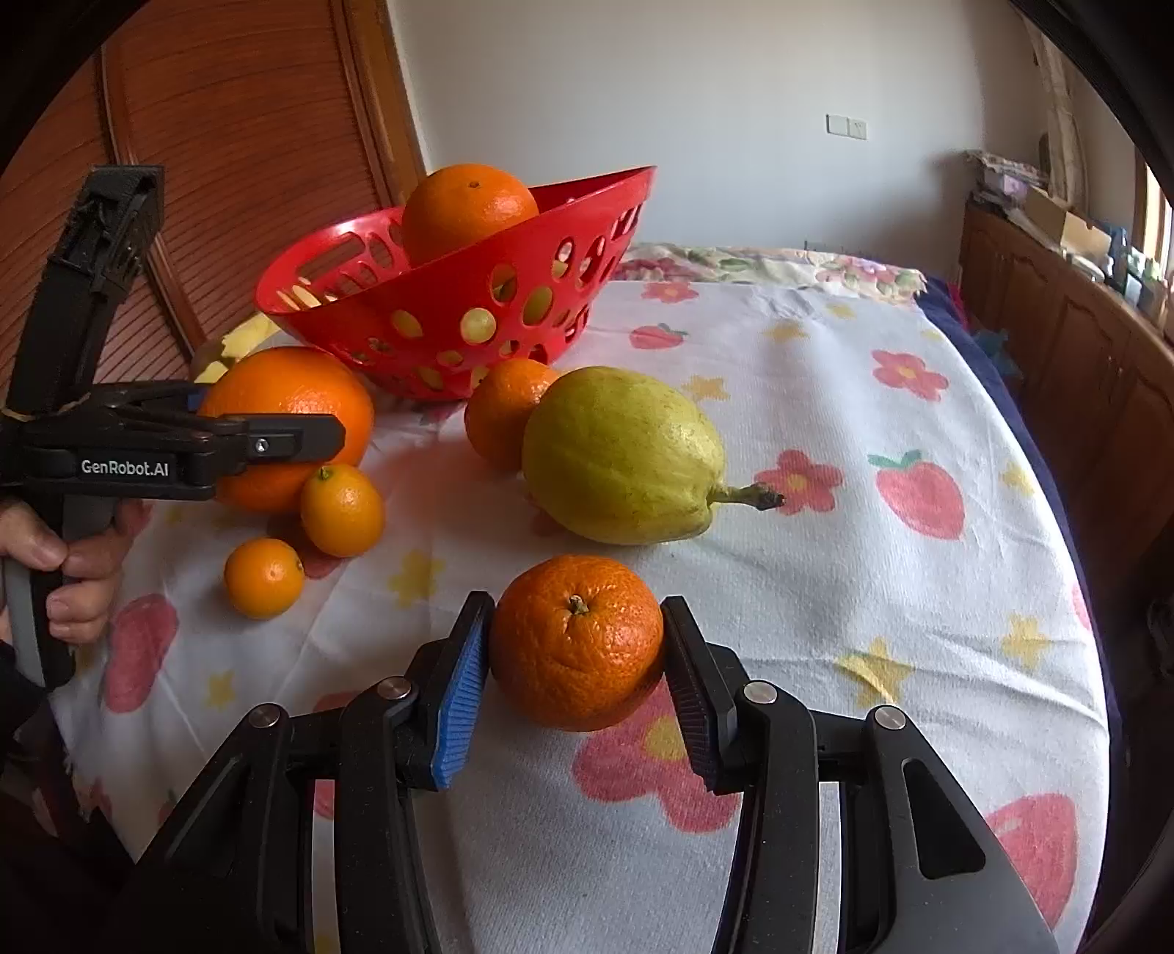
Taking depth into account, the tangerine near (577, 643) and the basket near (508, 260) are 134 millimetres apart.
Side to side, the width of the tangerine near (577, 643) is about 40 millimetres.
Measured from the camera, the closer of the tangerine near (577, 643) and the pear near (624, 456) is the tangerine.
